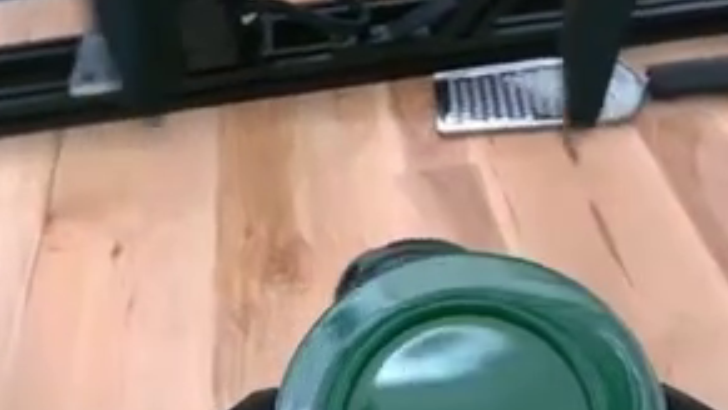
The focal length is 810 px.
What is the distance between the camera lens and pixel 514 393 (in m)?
0.087

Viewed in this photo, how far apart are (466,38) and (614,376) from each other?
0.409 metres

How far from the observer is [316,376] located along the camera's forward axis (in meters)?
0.091

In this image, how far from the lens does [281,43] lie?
0.497 meters

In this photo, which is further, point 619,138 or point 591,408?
point 619,138

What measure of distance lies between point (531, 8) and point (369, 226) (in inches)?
7.68

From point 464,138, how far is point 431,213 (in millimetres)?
63

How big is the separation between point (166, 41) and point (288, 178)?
29.2cm

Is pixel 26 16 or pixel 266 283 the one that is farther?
pixel 26 16

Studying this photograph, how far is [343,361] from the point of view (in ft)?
0.299

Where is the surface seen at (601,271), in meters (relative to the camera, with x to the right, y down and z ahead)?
(0.105, 0.030, 0.355)

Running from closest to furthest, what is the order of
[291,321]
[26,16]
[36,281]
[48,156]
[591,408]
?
[591,408], [291,321], [36,281], [48,156], [26,16]

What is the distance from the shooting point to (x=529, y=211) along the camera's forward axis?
0.390 meters

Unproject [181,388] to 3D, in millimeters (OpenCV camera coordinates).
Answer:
(-75, 75, 328)

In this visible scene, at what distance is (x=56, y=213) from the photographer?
42.3 centimetres

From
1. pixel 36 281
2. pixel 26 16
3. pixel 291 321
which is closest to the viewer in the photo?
pixel 291 321

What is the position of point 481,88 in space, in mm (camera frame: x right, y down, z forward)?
(67, -65, 466)

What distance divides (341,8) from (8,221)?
231 mm

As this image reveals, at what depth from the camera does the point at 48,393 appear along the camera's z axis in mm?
333

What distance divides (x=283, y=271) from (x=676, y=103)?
235 millimetres

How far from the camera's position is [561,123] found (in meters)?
0.436

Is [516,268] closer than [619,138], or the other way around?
[516,268]

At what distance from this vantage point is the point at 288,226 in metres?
0.399
